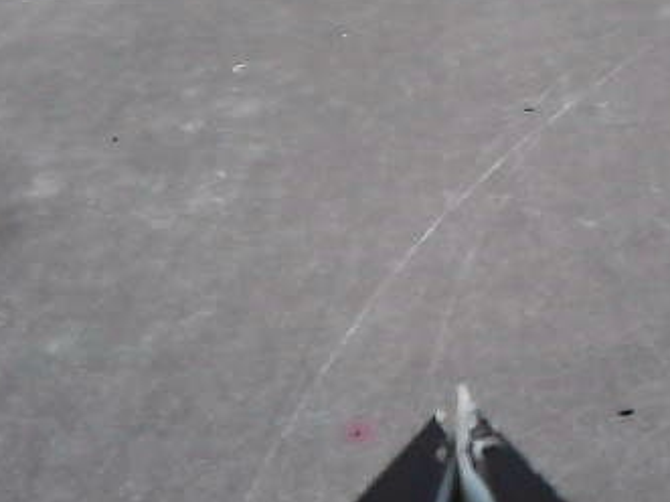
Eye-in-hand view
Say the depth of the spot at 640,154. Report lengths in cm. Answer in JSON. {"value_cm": 43}
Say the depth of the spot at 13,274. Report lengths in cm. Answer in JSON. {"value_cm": 40}
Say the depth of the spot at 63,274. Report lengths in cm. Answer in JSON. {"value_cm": 40}
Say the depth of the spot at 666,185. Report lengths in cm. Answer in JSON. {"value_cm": 40}
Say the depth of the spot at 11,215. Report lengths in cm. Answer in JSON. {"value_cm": 45}
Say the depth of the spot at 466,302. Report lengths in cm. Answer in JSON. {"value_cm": 35}
